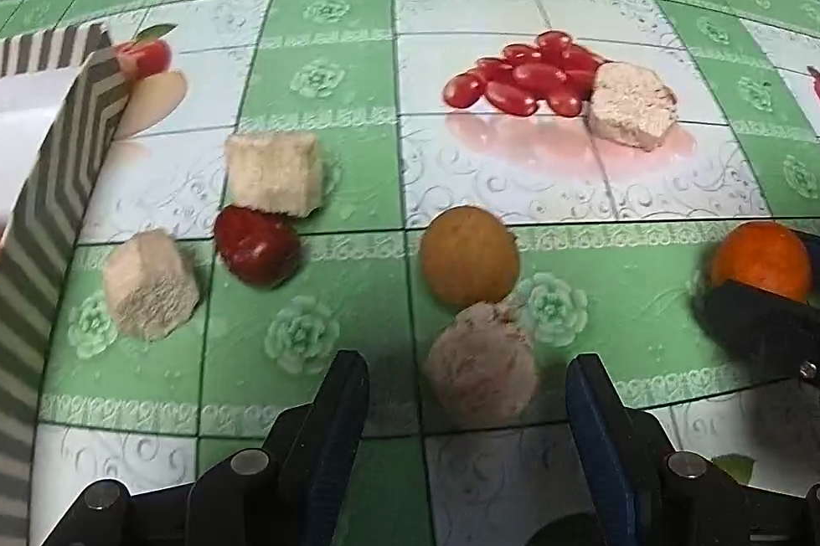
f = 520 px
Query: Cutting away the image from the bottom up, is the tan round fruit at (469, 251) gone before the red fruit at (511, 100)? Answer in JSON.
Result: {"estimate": "yes"}
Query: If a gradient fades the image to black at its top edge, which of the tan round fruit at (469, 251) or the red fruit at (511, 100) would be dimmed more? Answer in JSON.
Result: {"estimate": "the red fruit"}
